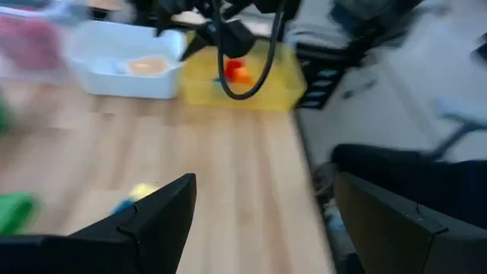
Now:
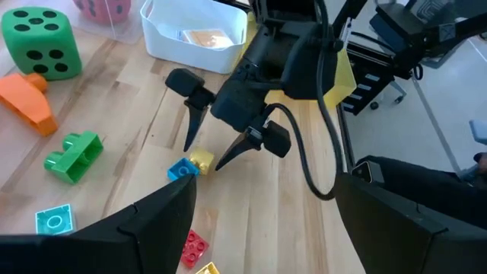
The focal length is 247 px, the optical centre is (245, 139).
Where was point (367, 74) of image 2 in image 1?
[321, 72]
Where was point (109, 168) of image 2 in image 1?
[49, 224]
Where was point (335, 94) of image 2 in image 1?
[284, 98]
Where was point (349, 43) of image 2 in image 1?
[300, 43]
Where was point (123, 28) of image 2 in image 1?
[57, 71]
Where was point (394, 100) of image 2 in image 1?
[365, 85]
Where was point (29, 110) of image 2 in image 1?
out of view
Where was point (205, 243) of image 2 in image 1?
out of view
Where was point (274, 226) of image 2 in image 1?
[233, 249]
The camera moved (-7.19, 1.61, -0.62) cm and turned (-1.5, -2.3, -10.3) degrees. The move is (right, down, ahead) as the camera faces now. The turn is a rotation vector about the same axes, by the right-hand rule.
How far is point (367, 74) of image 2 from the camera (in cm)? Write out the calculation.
Same point in image 1: (321, 72)
Lens distortion: small
Corrected for the turn = (321, 72) rotated by (1.5, 2.3, 10.3) degrees = (344, 80)
Shift in x = 344 - 367 = -23 px
Pixels from centre = 344 - 245 = 99 px
Depth = (focal length * move right - pixels from centre * move ahead) / shift = (247 * (-7.19) - 99 * (-0.62)) / (-23) = (-1775.93 - (-61.38)) / (-23) = -1714.55 / (-23) = 74.5 cm
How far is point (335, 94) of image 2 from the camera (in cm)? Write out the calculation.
Same point in image 1: (284, 98)
Lens distortion: small
Corrected for the turn = (284, 98) rotated by (1.5, 2.3, 10.3) degrees = (302, 100)
Shift in x = 302 - 335 = -33 px
Pixels from centre = 302 - 245 = 57 px
Depth = (focal length * move right - pixels from centre * move ahead) / shift = (247 * (-7.19) - 57 * (-0.62)) / (-33) = (-1775.93 - (-35.34)) / (-33) = -1740.59 / (-33) = 52.7 cm
